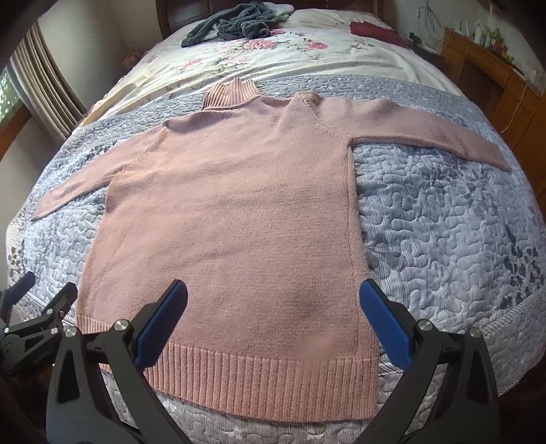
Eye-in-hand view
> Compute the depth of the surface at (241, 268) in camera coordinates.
23.4 centimeters
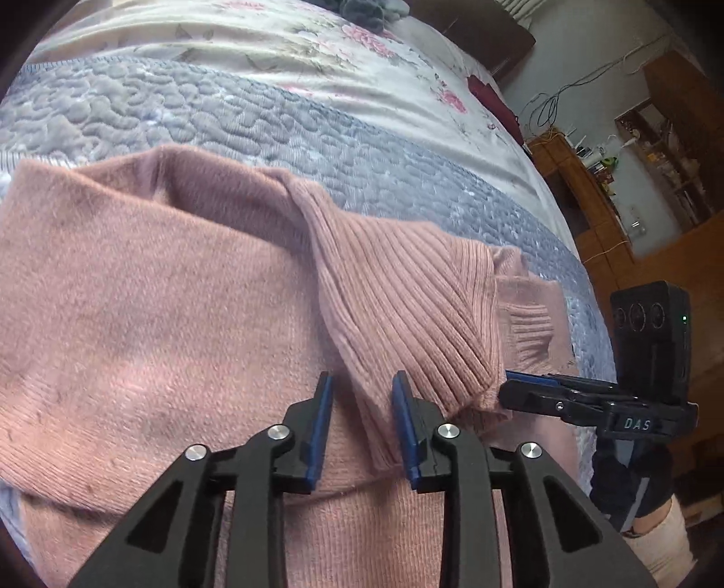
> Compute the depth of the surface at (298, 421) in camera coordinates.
8.6 centimeters
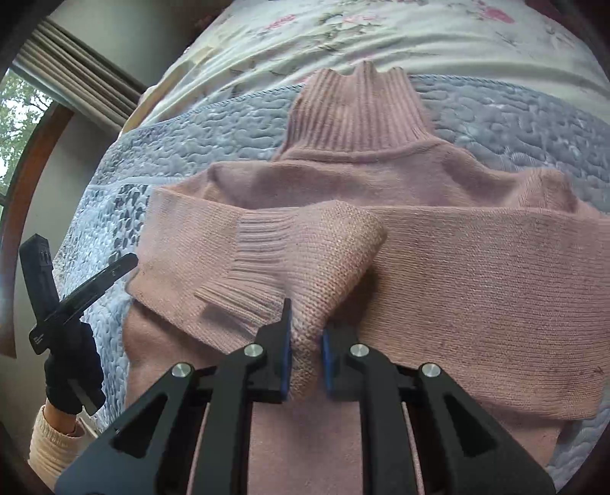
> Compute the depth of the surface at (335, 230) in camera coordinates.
12.4 centimeters
